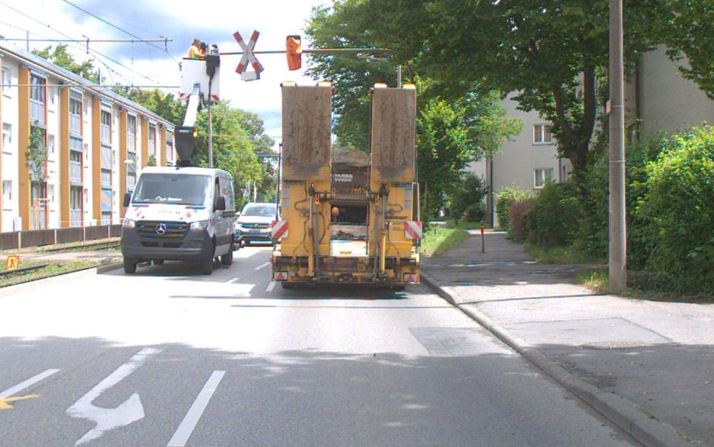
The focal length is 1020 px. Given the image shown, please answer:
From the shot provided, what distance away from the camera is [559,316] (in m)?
13.8

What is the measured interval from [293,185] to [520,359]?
7195 millimetres

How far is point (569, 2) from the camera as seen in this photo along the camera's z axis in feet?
81.6

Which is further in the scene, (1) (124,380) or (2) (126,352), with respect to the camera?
(2) (126,352)

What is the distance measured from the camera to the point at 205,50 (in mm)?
31077

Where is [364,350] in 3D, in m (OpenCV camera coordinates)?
(0.08, 1.32, 11.21)

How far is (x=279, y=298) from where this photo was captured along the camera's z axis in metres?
17.3

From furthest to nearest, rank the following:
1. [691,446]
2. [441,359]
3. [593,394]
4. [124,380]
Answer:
[441,359] > [124,380] > [593,394] > [691,446]

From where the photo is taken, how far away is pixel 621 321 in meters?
13.0

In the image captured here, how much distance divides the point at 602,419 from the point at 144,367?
14.8 feet

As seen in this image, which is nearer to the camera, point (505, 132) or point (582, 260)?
point (582, 260)

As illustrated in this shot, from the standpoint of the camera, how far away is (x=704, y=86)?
21938 mm

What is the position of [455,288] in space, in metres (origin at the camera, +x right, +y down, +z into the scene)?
(1.75, 1.10, 18.27)

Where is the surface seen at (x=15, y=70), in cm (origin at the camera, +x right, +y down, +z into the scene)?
(-1709, -728, 5110)

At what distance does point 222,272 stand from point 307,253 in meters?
6.97

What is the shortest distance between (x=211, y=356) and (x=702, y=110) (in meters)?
19.4

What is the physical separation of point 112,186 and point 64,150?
362 inches

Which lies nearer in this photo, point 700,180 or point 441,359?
point 441,359

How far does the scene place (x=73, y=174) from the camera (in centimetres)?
5939

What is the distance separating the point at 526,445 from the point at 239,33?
25.6 meters

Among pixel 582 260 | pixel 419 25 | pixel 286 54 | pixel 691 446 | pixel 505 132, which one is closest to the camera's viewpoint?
pixel 691 446

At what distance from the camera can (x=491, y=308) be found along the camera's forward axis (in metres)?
15.0

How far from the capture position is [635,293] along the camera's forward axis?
1618 cm
